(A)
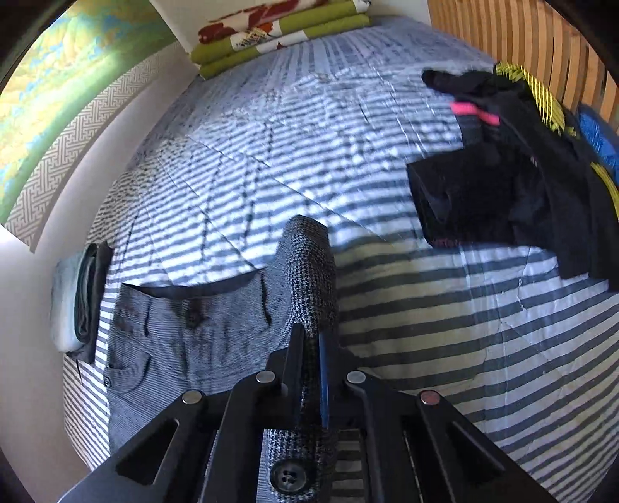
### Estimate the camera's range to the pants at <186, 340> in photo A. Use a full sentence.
The z-distance from the camera to the pants at <186, 340> in photo A is 0.207 metres.

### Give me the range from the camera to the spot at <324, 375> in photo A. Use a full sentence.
Looking through the camera, the spot at <324, 375> in photo A is about 0.075 metres away.

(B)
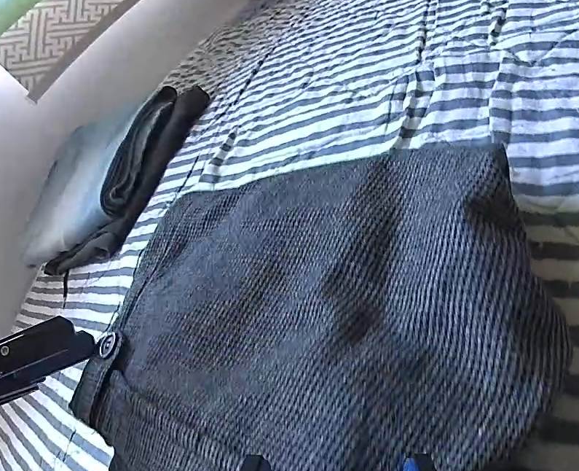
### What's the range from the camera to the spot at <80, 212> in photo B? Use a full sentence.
The depth of the spot at <80, 212> in photo B is 0.539 metres.

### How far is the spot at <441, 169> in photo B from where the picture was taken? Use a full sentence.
The estimated depth of the spot at <441, 169> in photo B from the camera is 0.188 metres.

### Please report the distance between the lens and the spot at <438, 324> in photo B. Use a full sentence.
The camera is separated from the spot at <438, 324> in photo B by 0.142 metres.

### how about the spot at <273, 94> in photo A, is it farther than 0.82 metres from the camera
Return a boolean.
False

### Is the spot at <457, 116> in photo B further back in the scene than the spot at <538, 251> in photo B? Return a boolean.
True

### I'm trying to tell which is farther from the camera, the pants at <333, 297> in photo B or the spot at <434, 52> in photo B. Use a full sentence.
Depth comparison of the pants at <333, 297> in photo B and the spot at <434, 52> in photo B: the farther is the spot at <434, 52> in photo B.

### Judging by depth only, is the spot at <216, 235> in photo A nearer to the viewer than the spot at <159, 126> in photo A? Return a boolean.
True

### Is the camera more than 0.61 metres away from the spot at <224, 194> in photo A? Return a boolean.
False

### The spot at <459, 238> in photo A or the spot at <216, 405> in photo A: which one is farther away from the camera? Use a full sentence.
Looking at the spot at <459, 238> in photo A and the spot at <216, 405> in photo A, the one further back is the spot at <459, 238> in photo A.

